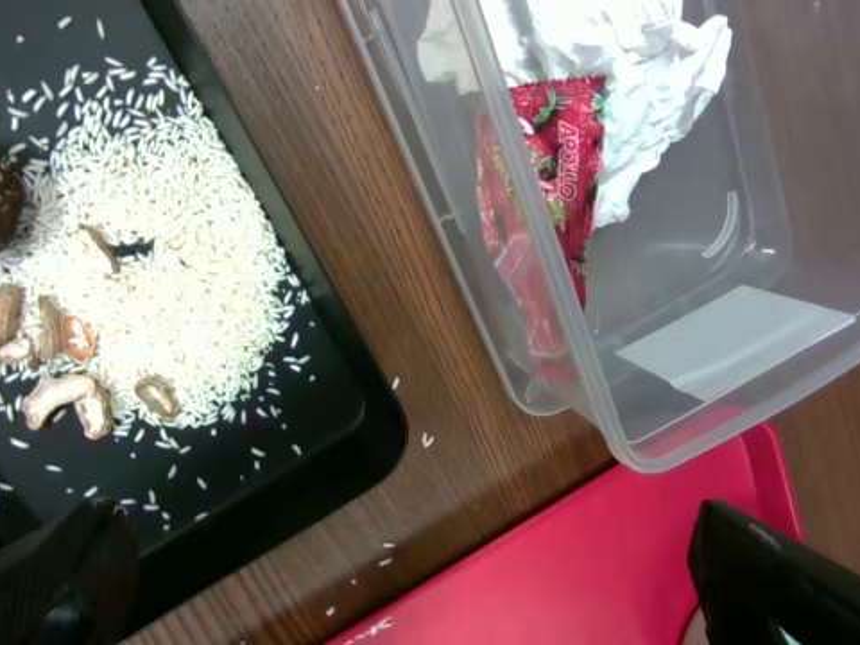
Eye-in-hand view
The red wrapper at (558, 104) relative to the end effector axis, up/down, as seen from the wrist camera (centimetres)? Up 4.7 centimetres
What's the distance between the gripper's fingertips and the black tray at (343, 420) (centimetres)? 19.0 centimetres
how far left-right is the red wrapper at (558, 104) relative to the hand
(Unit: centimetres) Right 6.3 centimetres
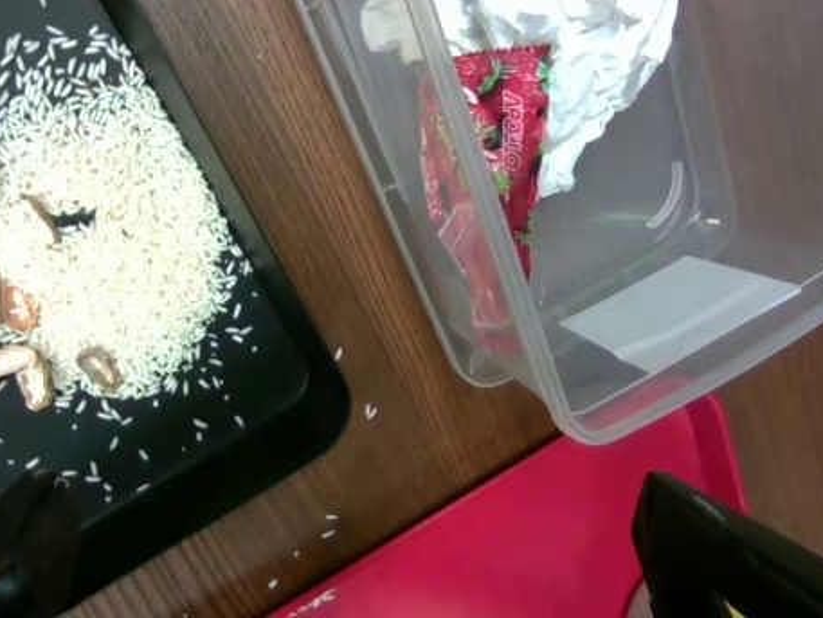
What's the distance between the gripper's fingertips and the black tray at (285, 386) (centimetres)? 18.9 centimetres
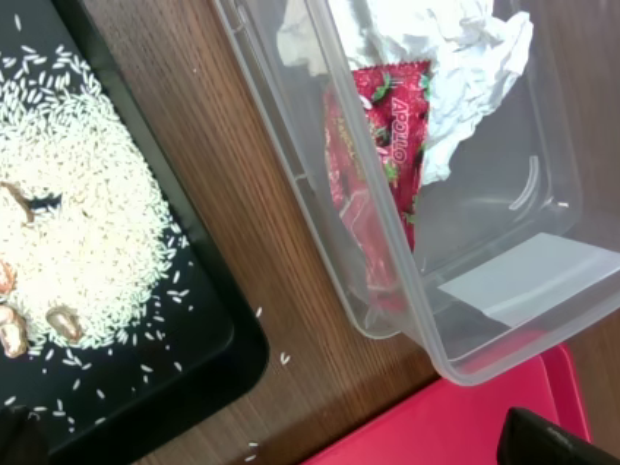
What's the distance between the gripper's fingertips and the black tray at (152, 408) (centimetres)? 19.8 centimetres
